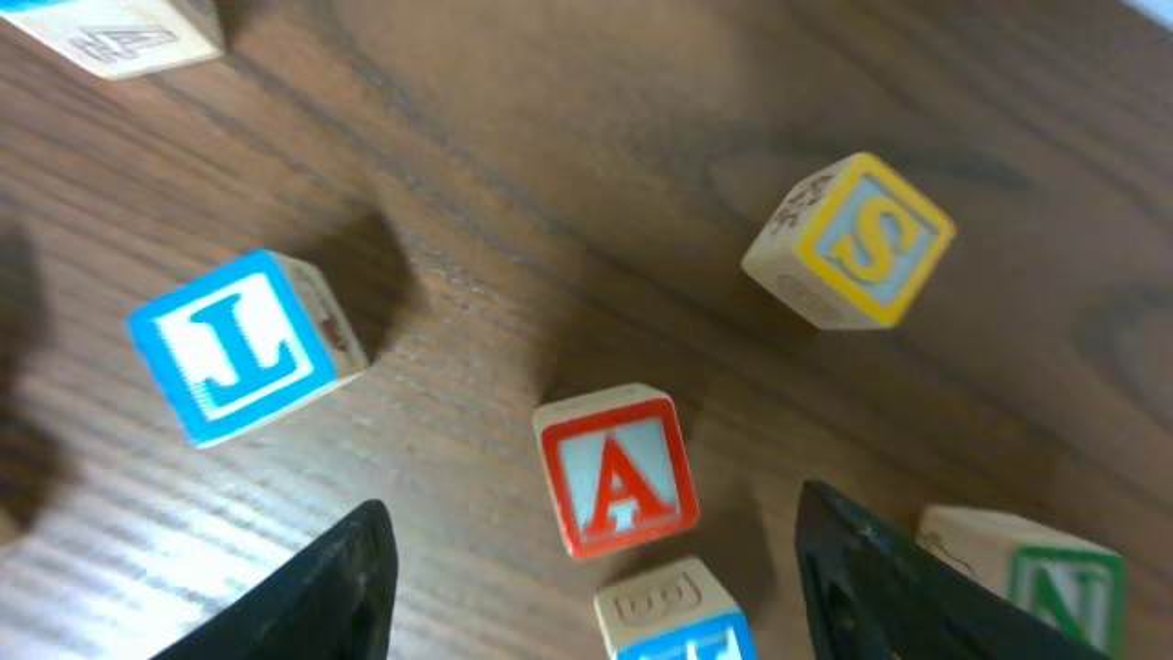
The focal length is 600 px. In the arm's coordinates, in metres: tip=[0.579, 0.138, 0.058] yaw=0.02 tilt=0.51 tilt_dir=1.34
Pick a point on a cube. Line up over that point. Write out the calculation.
Cube: at (246, 341)
Where the gripper would land: (561, 504)
Offset right in the picture ≈ -0.062 m
Offset up in the picture ≈ 0.033 m
Picture right, in the arm's axes = (cos(yaw), sin(yaw)) = (cos(0.02), sin(0.02)) = (1.000, 0.020)
Picture up, in the arm's axes = (-sin(yaw), cos(yaw)) = (-0.020, 1.000)
Move = offset right × picture right + offset up × picture up = -0.062 × (1.000, 0.020) + 0.033 × (-0.020, 1.000) = (-0.063, 0.032) m
Goal = tip + move = (0.579, 0.138) + (-0.063, 0.032) = (0.516, 0.170) m
Length of the move = √((-0.063)² + 0.032²) = 0.071 m
Lined up to begin with (within 0.02 m)? 0.071 ≥ 0.02, so no
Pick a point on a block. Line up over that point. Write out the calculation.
Block: at (845, 253)
Where the gripper would land: (561, 504)
Offset right in the picture ≈ 0.063 m
Offset up in the picture ≈ 0.054 m
Picture right, in the arm's axes = (cos(yaw), sin(yaw)) = (cos(0.02), sin(0.02)) = (1.000, 0.020)
Picture up, in the arm's axes = (-sin(yaw), cos(yaw)) = (-0.020, 1.000)
Move = offset right × picture right + offset up × picture up = 0.063 × (1.000, 0.020) + 0.054 × (-0.020, 1.000) = (0.062, 0.055) m
Goal = tip + move = (0.579, 0.138) + (0.062, 0.055) = (0.641, 0.193) m
Length of the move = √(0.062² + 0.055²) = 0.083 m
Lined up to begin with (within 0.02 m)? 0.083 ≥ 0.02, so no
